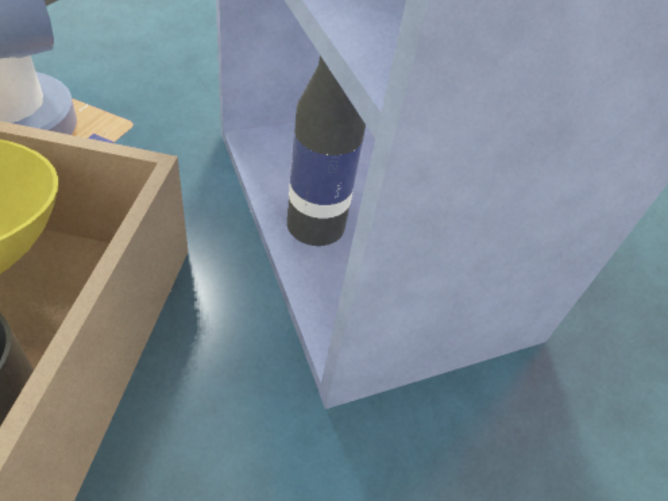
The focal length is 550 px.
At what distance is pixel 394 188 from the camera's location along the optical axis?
267mm

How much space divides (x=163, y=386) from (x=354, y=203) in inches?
10.47

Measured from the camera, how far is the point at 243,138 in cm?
63.1

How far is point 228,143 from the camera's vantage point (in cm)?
62.2

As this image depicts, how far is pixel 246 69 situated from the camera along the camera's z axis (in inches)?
22.95

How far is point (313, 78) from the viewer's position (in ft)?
1.394

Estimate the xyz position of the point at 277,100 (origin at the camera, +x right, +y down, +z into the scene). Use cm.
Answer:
(-6.6, -17.4, 62.8)

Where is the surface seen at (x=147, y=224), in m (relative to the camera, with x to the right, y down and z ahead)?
(-0.140, -0.020, 0.407)

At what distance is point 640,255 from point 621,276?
45mm

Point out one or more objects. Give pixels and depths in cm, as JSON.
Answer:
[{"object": "bottle", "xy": [323, 160], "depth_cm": 45.5}]

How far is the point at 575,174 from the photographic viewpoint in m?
0.317

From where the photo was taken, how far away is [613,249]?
41.4cm

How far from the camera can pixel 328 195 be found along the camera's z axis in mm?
486
